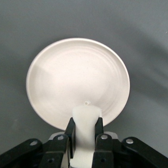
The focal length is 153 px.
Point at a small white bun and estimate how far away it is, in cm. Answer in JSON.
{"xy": [86, 121], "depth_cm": 14.6}
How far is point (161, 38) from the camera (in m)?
0.30
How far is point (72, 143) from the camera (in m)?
0.13
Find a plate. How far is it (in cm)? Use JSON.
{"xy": [77, 79], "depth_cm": 31.4}
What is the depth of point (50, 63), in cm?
29.4
